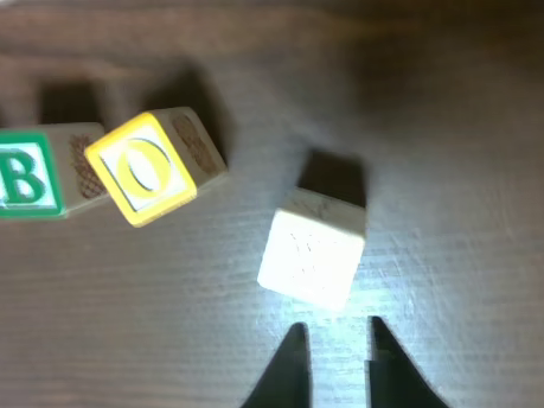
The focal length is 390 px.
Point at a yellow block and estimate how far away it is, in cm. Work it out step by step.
Pixel: (133, 155)
Edges: (117, 129), (166, 213)
Apparent size = √((166 - 117)² + (213 - 129)²) = 97 px
True size ≈ 3.1 cm
Depth = focal length · true size / apparent size = 390 · 3.1 / 97 = 12.5 cm
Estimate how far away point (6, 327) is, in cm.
19.3
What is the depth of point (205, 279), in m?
0.172
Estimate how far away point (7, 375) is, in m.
0.203
